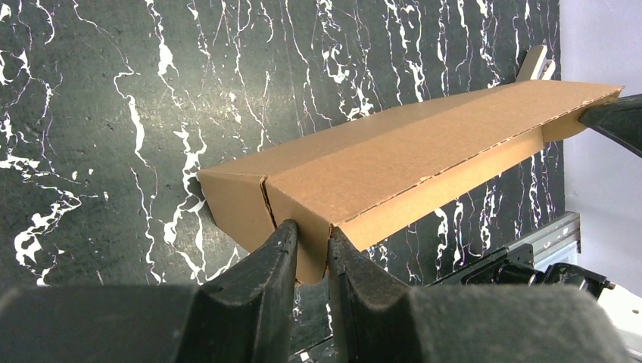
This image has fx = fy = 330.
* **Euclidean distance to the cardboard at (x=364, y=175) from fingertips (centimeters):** 4.0
